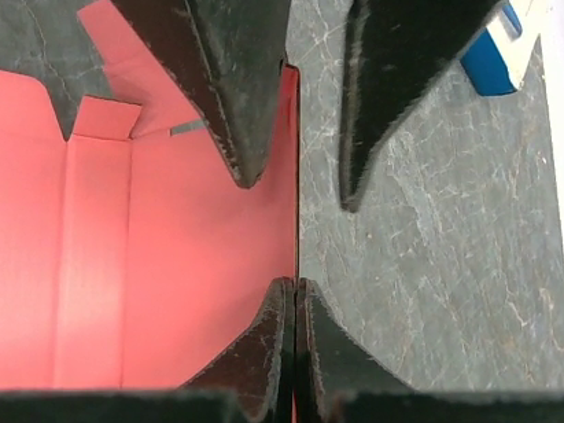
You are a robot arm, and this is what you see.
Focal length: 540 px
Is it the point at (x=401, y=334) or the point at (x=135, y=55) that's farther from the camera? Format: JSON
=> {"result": "point at (x=401, y=334)"}
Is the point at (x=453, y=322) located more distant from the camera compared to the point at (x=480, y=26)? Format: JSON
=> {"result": true}
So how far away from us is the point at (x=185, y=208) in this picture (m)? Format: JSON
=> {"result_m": 0.191}
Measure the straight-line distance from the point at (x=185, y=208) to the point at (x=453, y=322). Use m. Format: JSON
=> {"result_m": 0.275}
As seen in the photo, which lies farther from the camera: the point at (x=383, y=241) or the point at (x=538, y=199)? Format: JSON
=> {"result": "point at (x=538, y=199)"}
